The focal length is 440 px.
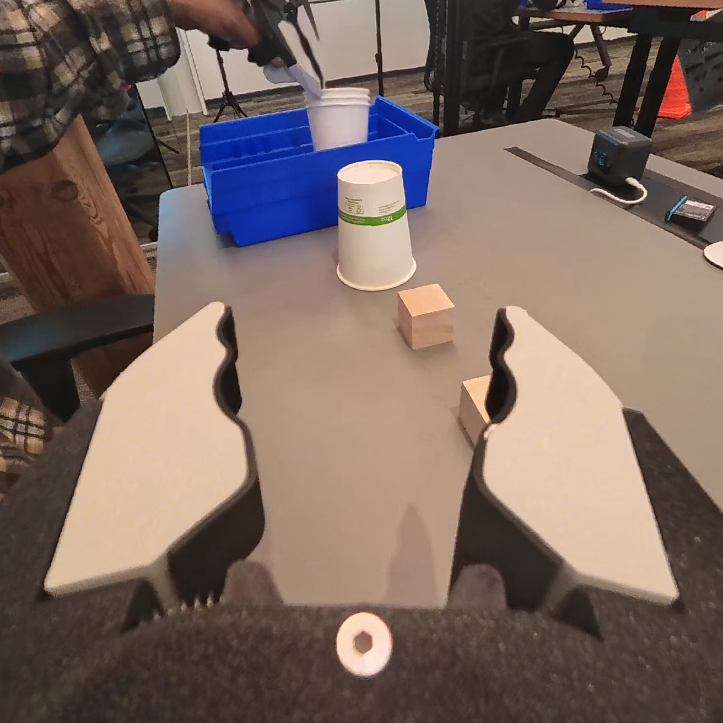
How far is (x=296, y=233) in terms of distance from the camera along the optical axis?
1.880 feet

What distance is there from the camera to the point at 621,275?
44.9 cm

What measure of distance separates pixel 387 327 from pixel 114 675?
0.38 m

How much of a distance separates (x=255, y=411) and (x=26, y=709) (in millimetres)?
311

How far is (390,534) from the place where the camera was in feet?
0.91

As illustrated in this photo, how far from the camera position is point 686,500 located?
0.233 feet

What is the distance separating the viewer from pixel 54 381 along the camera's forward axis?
1.865ft

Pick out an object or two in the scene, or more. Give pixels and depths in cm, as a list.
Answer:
- blue plastic bin [291, 174]: 51.0 cm
- grey counter [583, 323]: 40.1 cm

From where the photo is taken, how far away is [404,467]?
309 millimetres

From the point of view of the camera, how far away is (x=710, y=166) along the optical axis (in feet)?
7.82

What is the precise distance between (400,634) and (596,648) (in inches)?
0.85

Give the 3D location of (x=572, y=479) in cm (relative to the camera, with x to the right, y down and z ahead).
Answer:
(3.5, 1.9, 7.4)

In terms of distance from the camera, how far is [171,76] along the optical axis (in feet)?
13.19

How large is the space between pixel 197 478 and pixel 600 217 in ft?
1.99

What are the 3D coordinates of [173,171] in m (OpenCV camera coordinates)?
(-1.294, -1.333, 3.022)
